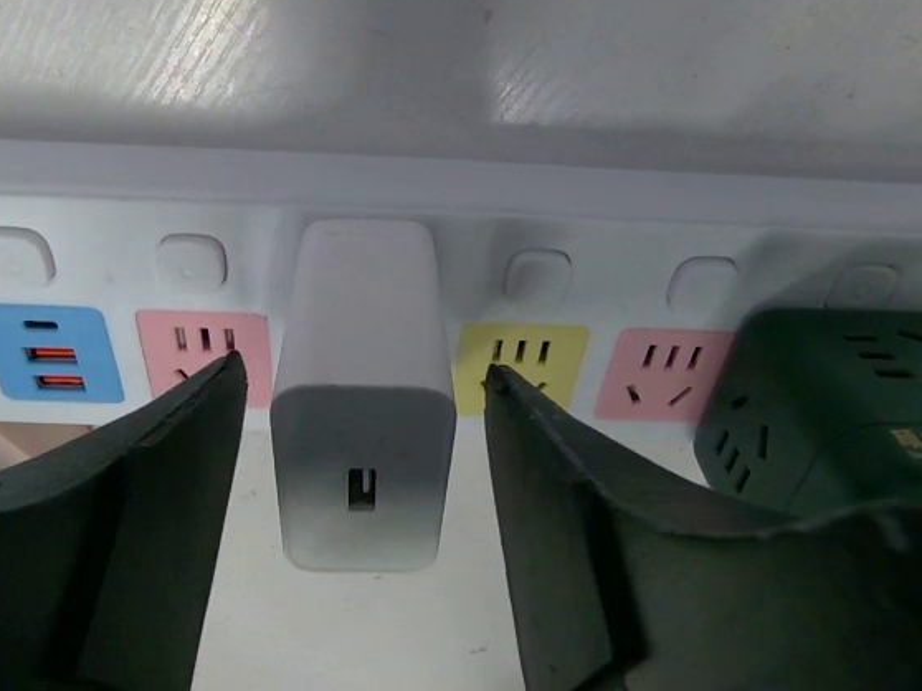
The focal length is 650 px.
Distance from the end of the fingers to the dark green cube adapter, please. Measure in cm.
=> Roughly 9.8 cm.
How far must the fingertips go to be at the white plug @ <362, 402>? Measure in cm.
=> Distance is 4.3 cm.
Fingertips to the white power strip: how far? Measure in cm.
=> Around 5.7 cm, I'd say.
